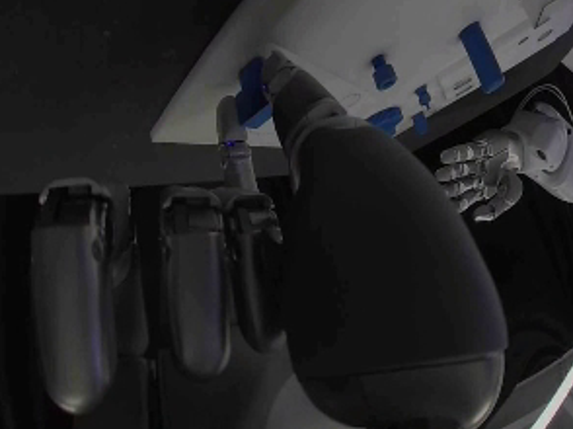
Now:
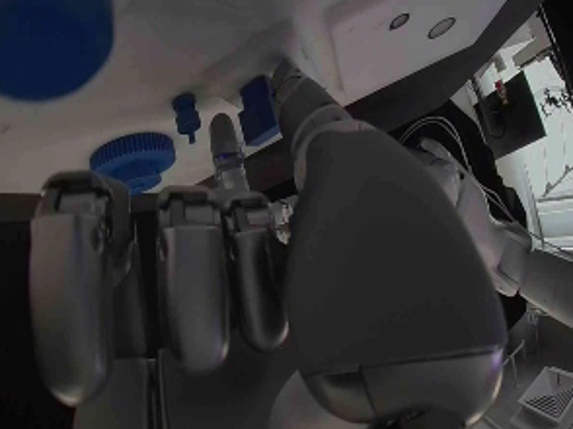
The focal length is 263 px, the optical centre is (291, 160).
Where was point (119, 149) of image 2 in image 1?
[384, 115]
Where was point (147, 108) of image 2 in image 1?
[406, 92]
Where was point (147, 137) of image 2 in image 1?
[395, 108]
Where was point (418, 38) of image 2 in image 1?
[531, 42]
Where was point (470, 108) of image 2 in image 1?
out of view
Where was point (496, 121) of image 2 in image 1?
out of view
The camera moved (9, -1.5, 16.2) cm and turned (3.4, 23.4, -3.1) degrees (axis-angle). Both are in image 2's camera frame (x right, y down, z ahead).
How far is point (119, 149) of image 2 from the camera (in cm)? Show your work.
Match in image 1: (384, 115)
Lens distortion: too large to triangulate
Depth by eye ≈ 14.1 cm
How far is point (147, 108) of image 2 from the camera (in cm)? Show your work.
Match in image 1: (406, 92)
Lens distortion: too large to triangulate
Depth by eye ≈ 13.1 cm
